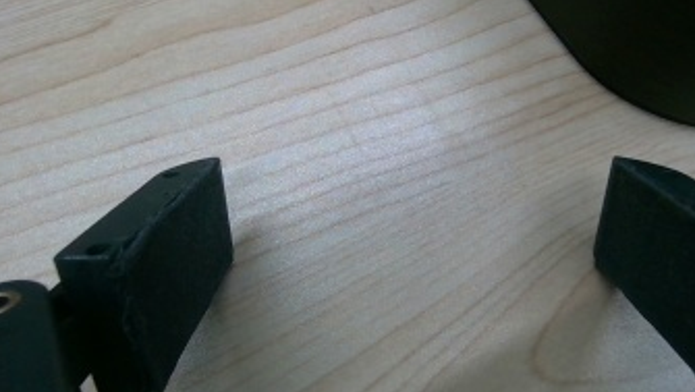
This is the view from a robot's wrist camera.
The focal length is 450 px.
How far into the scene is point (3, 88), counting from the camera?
Depth: 12.5 centimetres.
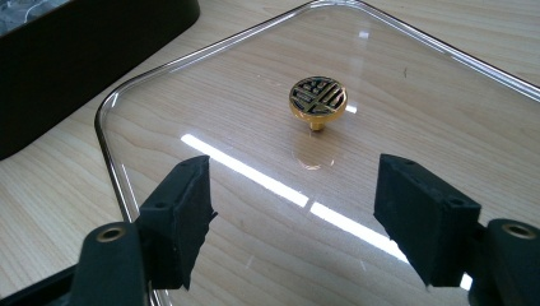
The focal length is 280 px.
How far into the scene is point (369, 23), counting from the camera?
Depth: 24.4 centimetres.
